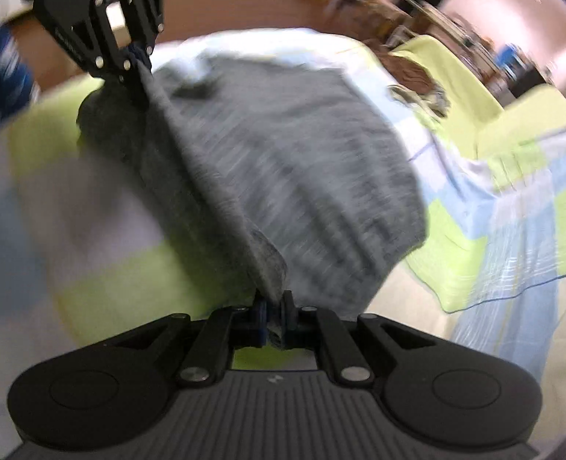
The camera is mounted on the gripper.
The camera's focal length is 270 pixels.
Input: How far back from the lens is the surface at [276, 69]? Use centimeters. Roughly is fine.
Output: 41 cm
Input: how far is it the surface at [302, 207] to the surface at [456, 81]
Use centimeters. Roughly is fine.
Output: 129 cm
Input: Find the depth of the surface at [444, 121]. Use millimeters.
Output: 761 mm
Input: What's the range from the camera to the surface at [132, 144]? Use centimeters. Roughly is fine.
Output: 24 cm
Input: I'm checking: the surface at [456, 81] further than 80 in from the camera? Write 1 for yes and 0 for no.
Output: 0
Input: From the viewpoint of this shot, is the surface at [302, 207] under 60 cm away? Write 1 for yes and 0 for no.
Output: 1
